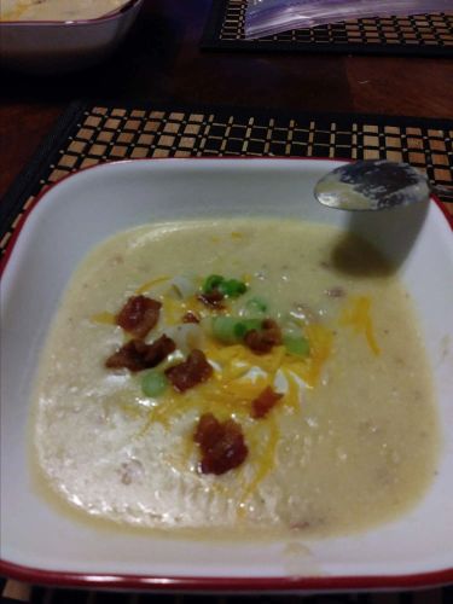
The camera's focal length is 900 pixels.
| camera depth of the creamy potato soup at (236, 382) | 33.0 centimeters |
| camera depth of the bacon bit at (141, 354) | 33.6 centimeters |
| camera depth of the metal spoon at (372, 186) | 36.6 centimeters |
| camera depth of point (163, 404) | 32.5 centimeters |
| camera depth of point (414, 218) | 36.1 centimeters |
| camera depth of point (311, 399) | 32.6 centimeters |
